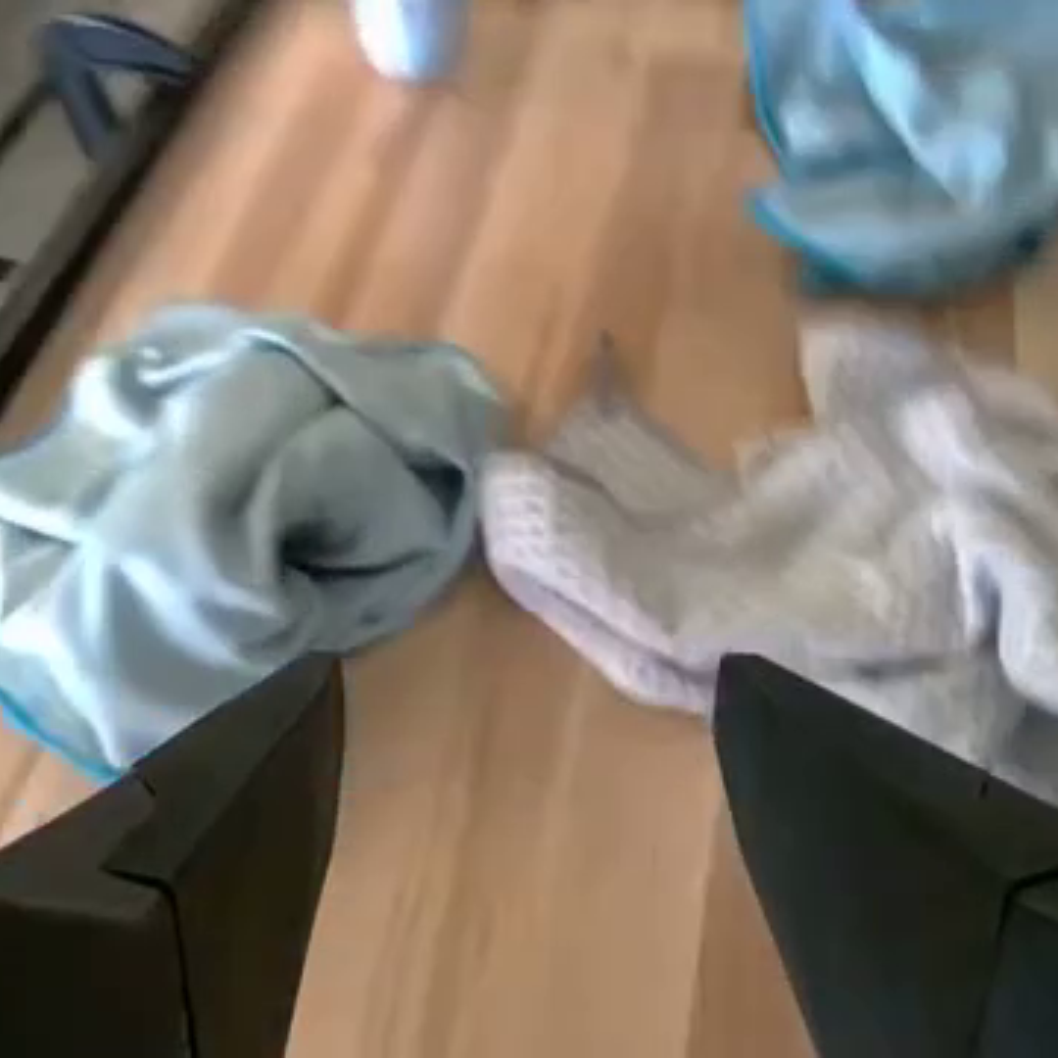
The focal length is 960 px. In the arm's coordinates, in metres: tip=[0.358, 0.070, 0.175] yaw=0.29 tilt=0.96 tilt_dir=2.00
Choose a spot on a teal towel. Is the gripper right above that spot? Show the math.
Teal towel: at (216, 515)
Spot straight below the gripper: (631, 980)
Offset right in the picture ≈ -0.104 m
Offset up in the picture ≈ 0.117 m
Picture right, in the arm's axes = (cos(yaw), sin(yaw)) = (cos(0.29), sin(0.29)) = (0.958, 0.286)
Picture up, in the arm's axes = (-sin(yaw), cos(yaw)) = (-0.286, 0.958)
Move = offset right * picture right + offset up * picture up = -0.104 * (0.958, 0.286) + 0.117 * (-0.286, 0.958) = (-0.133, 0.082) m
New position = tip + move = (0.358, 0.070) + (-0.133, 0.082) = (0.225, 0.152) m
Length of the move = sqrt((-0.133)^2 + 0.082^2) = 0.156 m
Lined up (within 0.02 m)? 0.156 >= 0.02, so no
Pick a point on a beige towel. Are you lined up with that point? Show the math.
Beige towel: at (953, 559)
Spot straight below the gripper: (631, 980)
Offset right in the picture ≈ 0.101 m
Offset up in the picture ≈ 0.097 m
Picture right, in the arm's axes = (cos(yaw), sin(yaw)) = (cos(0.29), sin(0.29)) = (0.958, 0.286)
Picture up, in the arm's axes = (-sin(yaw), cos(yaw)) = (-0.286, 0.958)
Move = offset right * picture right + offset up * picture up = 0.101 * (0.958, 0.286) + 0.097 * (-0.286, 0.958) = (0.069, 0.122) m
New position = tip + move = (0.358, 0.070) + (0.069, 0.122) = (0.427, 0.192) m
Length of the move = sqrt(0.069^2 + 0.122^2) = 0.140 m
Lined up (within 0.02 m)? 0.140 >= 0.02, so no
